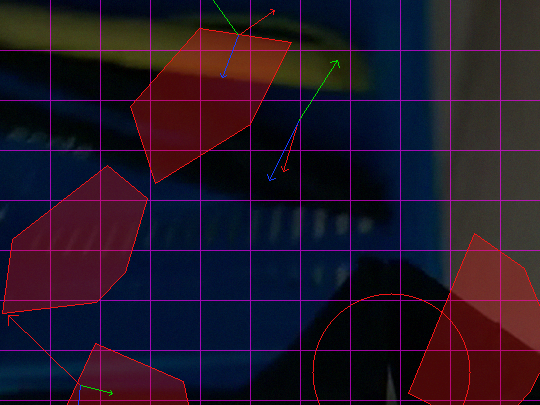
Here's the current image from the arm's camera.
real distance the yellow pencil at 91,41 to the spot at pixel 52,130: 3.0 centimeters
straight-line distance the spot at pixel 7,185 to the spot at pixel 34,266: 2.9 centimeters
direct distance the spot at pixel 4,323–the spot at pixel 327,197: 10.8 centimeters
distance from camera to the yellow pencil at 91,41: 13.5 centimeters
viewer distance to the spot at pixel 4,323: 18.1 centimeters
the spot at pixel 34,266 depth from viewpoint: 19.6 centimeters
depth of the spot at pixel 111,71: 15.3 centimeters
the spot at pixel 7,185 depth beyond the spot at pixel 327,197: 3.3 centimeters
